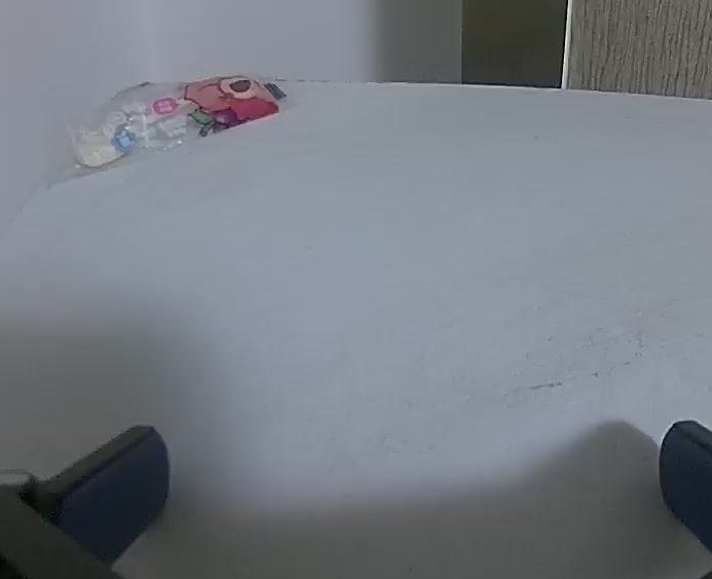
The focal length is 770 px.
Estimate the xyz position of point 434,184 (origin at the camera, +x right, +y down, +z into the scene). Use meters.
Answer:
(0.025, -0.033, 0.240)

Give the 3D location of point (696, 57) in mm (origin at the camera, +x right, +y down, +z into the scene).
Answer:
(171, -117, 346)

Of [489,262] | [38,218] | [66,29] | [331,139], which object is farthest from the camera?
[66,29]

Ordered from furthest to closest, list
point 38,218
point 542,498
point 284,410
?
1. point 38,218
2. point 284,410
3. point 542,498

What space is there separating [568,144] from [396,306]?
101 mm

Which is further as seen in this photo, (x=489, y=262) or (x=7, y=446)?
(x=489, y=262)

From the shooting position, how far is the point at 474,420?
0.554 feet

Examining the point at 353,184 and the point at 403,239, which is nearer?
the point at 403,239

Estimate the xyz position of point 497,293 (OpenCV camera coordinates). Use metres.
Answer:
(0.037, 0.001, 0.200)

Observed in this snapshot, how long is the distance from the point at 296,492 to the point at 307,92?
7.18 inches

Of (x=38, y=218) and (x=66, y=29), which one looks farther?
(x=66, y=29)

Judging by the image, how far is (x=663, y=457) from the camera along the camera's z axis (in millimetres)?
138

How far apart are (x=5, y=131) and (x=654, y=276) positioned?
28.8cm

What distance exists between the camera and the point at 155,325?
19.8 centimetres

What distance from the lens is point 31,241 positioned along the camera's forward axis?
9.08 inches

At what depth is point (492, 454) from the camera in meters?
0.16

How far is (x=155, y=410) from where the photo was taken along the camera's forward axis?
17.6cm

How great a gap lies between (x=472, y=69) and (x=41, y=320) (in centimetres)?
25.1

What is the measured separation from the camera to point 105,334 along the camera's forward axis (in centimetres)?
19.6

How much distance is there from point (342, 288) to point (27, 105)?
22.5 centimetres

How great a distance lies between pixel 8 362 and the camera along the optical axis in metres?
0.19

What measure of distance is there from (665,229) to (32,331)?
0.608 ft

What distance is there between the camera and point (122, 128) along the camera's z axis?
0.27 meters
